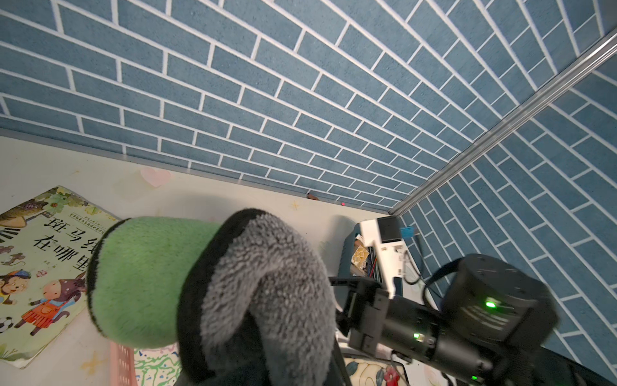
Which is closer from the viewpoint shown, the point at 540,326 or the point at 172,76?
the point at 540,326

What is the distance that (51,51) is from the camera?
1.014 ft

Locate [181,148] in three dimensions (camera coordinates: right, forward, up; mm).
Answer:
(-262, 468, 113)

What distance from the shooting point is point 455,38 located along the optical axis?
0.41 m

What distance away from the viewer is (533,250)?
1.798 feet

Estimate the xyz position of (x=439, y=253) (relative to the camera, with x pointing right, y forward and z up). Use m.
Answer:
(0.467, 0.736, -0.158)

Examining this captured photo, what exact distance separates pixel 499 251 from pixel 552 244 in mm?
102

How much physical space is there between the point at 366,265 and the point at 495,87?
0.51 metres

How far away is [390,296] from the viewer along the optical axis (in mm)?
227

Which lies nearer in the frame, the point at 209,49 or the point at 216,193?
the point at 209,49

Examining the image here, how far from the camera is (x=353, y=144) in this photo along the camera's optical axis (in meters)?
0.56

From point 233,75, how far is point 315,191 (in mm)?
388

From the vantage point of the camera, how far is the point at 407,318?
21.9cm

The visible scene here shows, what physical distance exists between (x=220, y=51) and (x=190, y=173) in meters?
0.26

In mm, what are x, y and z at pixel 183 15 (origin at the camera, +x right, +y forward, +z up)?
(-166, 301, 247)

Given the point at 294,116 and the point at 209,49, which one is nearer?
the point at 209,49

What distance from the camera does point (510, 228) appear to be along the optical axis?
1.934 ft

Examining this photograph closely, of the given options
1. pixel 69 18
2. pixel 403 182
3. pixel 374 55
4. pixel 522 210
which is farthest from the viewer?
pixel 403 182

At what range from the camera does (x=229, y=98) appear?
15.94 inches

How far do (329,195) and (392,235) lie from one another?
46.5 cm

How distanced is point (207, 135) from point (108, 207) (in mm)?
211

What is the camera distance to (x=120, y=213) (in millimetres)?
377

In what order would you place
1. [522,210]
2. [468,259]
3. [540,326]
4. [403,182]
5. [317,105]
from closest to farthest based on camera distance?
[540,326] < [468,259] < [317,105] < [522,210] < [403,182]
